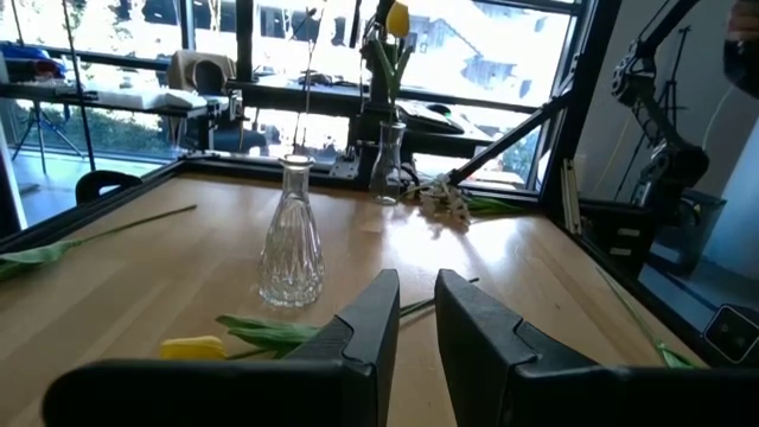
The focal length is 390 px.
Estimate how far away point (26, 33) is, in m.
2.819
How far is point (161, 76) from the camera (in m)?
3.316
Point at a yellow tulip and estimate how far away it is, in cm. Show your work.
Position in the image: (202, 348)
Endpoints: (160, 348), (223, 348)
Size in pixels = 223 − 160 = 63 px
Physical size ≈ 4.4 cm
Distance = focal length × physical size / size in pixels = 390 × 4.4 / 63 = 27.2 cm
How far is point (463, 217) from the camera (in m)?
0.672
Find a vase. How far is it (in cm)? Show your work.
Position in the image: (291, 267)
Endpoints: (291, 154), (291, 306)
Size in pixels = 306 − 154 = 152 px
Physical size ≈ 15.0 cm
Distance = focal length × physical size / size in pixels = 390 × 15.0 / 152 = 38.5 cm
